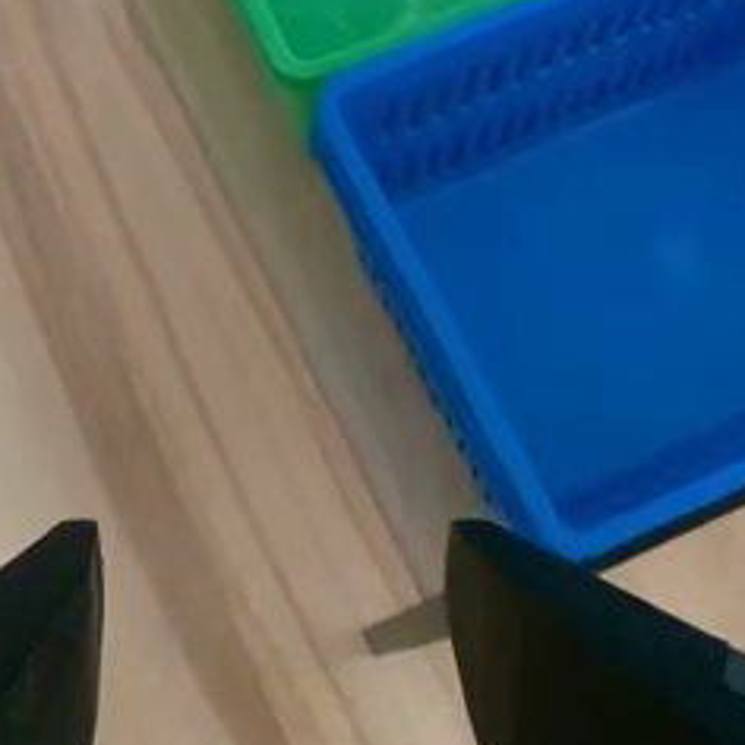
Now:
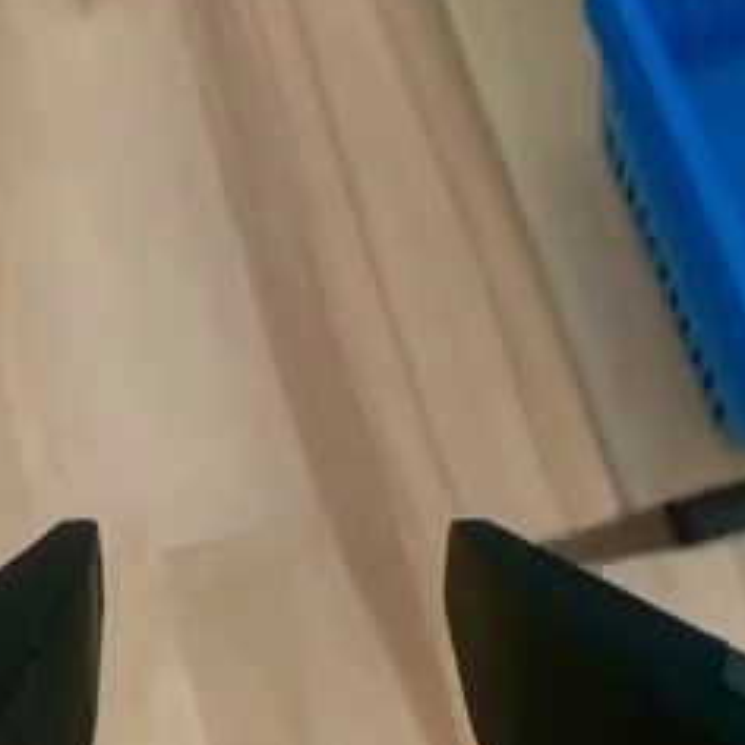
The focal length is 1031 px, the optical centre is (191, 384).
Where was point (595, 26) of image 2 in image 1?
[321, 163]
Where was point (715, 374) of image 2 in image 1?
[475, 463]
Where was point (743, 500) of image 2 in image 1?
hidden
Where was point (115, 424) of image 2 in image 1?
out of view
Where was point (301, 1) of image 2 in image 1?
[91, 129]
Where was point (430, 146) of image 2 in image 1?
[227, 256]
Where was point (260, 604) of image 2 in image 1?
[111, 724]
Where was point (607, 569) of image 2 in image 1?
[438, 641]
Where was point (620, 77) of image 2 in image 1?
[347, 207]
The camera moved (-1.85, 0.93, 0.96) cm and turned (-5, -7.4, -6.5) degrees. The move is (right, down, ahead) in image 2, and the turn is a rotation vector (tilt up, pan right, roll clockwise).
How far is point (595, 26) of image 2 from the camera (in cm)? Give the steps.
In image 1: (321, 163)
Lens distortion: small
With the camera's turn undone = (321, 163) rotated by (5, 7.4, 6.5) degrees = (495, 84)
Shift in x = 495 - 595 = -100 px
Pixels from centre = 495 - 191 = 304 px
Depth = (focal length × move right - pixels from centre × move ahead) / shift = (1031 × (-1.85) - 304 × 0.96) / (-100) = (-1907.35 - 291.84) / (-100) = -2199.19 / (-100) = 22.0 cm
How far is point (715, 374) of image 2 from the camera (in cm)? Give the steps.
In image 1: (475, 463)
Lens distortion: small
With the camera's turn undone = (475, 463) rotated by (5, 7.4, 6.5) degrees = (616, 415)
Shift in x = 616 - 715 = -99 px
Pixels from centre = 616 - 191 = 425 px
Depth = (focal length × move right - pixels from centre × move ahead) / shift = (1031 × (-1.85) - 425 × 0.96) / (-99) = (-1907.35 - 408) / (-99) = -2315.35 / (-99) = 23.4 cm
